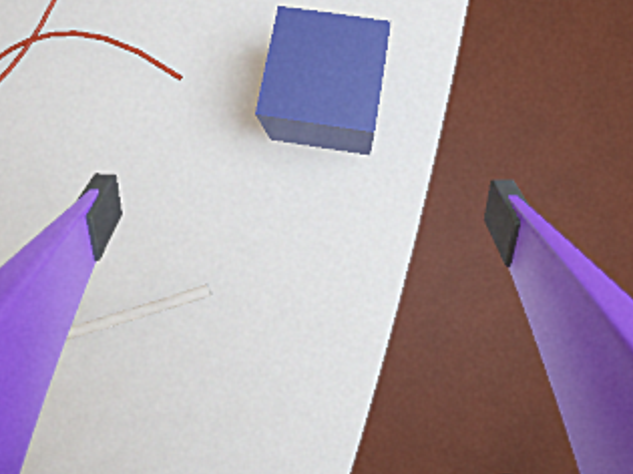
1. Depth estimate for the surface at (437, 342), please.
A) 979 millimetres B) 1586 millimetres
A
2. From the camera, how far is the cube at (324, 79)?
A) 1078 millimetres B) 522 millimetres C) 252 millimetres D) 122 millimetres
C
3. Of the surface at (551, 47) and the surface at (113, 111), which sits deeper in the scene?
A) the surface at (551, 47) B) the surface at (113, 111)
A
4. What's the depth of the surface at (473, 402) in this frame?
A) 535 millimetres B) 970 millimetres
B
